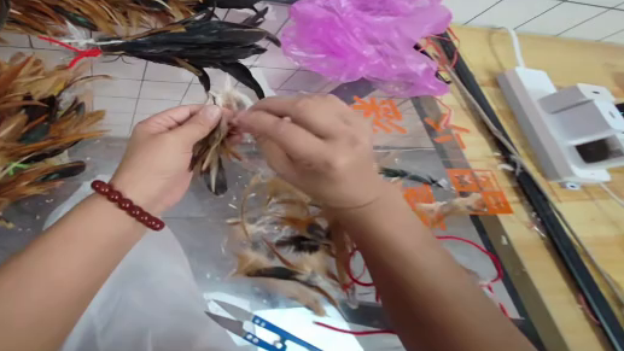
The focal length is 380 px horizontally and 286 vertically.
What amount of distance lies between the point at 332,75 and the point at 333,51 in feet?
0.130

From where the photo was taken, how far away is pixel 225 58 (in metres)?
0.364

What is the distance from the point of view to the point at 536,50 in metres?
0.721

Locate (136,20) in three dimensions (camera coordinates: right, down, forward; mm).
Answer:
(-180, -215, 343)

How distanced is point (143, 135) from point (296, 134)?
115 mm

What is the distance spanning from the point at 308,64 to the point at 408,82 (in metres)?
0.119

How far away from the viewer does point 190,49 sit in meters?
0.324

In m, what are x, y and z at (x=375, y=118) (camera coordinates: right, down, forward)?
(0.071, -0.089, 0.470)

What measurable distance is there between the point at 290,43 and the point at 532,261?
387 mm

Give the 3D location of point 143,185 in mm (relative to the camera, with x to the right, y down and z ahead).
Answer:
(-114, 12, 250)

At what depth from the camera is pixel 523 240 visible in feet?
1.642

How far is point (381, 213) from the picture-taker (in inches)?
12.18

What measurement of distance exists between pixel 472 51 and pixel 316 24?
36.2 centimetres

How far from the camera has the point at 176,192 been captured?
0.280 meters

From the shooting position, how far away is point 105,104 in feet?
2.450

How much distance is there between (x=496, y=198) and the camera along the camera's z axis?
50.9 cm

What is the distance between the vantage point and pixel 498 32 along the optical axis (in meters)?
0.694
